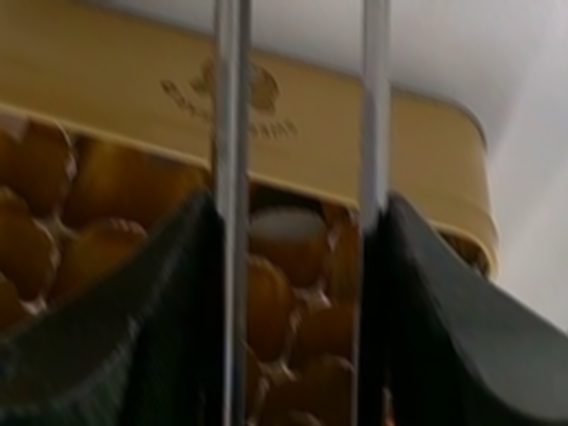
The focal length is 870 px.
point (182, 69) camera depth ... 0.266 m
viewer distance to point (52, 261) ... 0.300 m
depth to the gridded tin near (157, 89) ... 0.256 m
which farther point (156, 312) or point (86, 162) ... point (86, 162)
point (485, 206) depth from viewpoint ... 0.265 m
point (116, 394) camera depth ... 0.069 m
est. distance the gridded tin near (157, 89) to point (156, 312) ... 0.173 m
